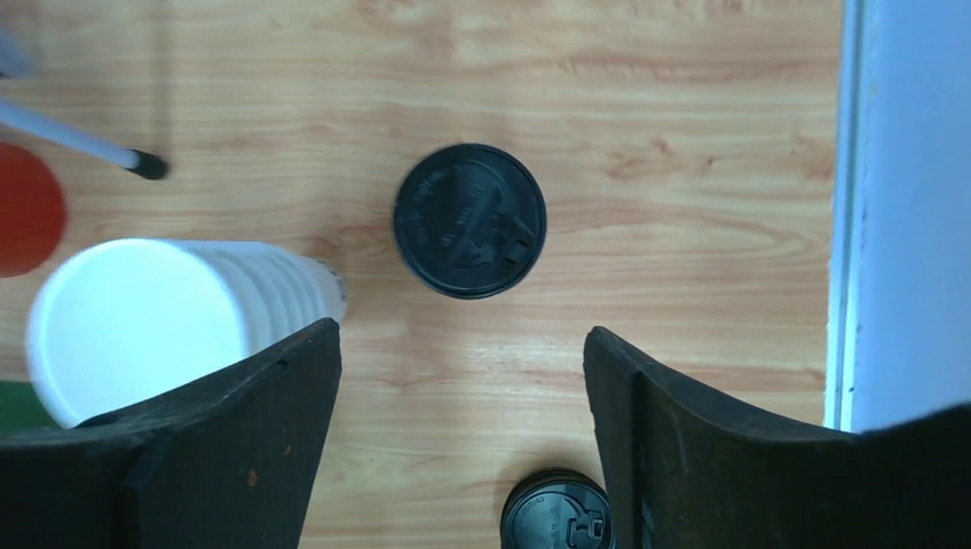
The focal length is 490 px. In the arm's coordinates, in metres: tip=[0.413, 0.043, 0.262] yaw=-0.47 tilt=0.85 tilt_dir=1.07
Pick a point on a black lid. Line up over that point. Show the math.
Black lid: pixel (470, 208)
Going straight down, the gripper lands at: (466, 298)
Offset right in the image ≈ 0.002 m
Offset up in the image ≈ 0.051 m
Image right, in the arm's axes = (cos(yaw), sin(yaw)) = (cos(-0.47), sin(-0.47)) = (0.892, -0.453)
Image up, in the arm's axes = (-sin(yaw), cos(yaw)) = (0.453, 0.892)
Move = offset right × image right + offset up × image up = 0.002 × (0.892, -0.453) + 0.051 × (0.453, 0.892) = (0.025, 0.045) m
Goal = tip + move = (0.413, 0.043) + (0.025, 0.045) = (0.438, 0.088) m
Distance to move = √(0.025² + 0.045²) = 0.051 m
Lined up to begin with (within 0.02 m)? 0.051 ≥ 0.02, so no
